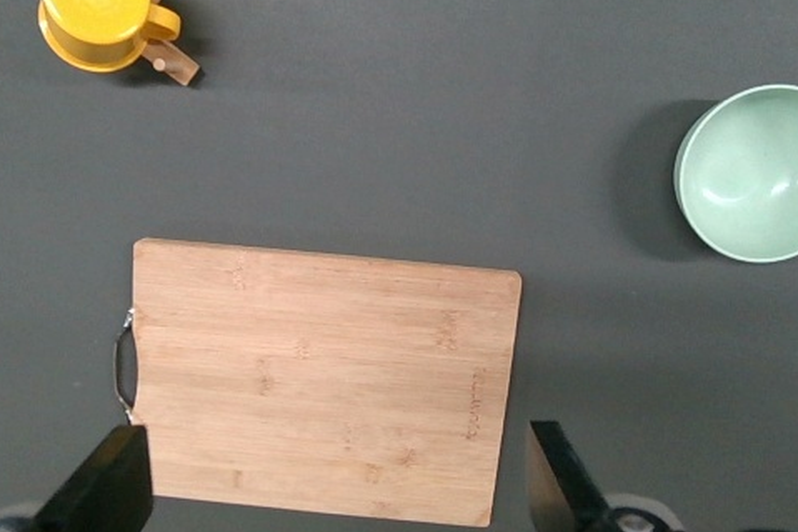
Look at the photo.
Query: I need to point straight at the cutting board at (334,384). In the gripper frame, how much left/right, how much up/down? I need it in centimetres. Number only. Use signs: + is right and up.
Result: [-3.2, -11.6]
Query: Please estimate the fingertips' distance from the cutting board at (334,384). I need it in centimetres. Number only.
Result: 41.2
